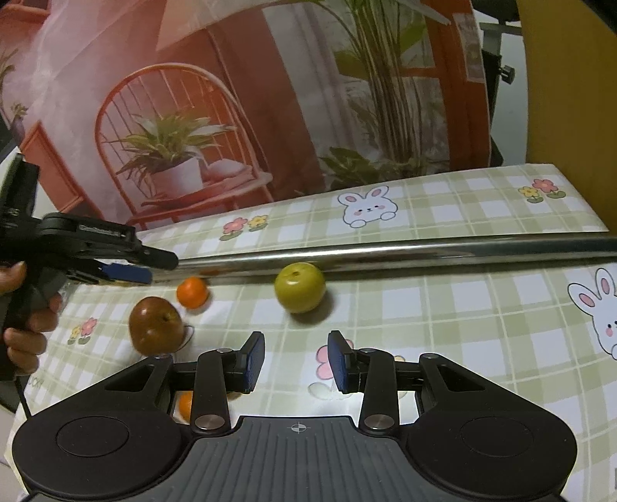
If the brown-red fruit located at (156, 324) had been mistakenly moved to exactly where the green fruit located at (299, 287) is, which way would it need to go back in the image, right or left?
left
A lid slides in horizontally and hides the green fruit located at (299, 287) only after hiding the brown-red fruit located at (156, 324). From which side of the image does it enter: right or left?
left
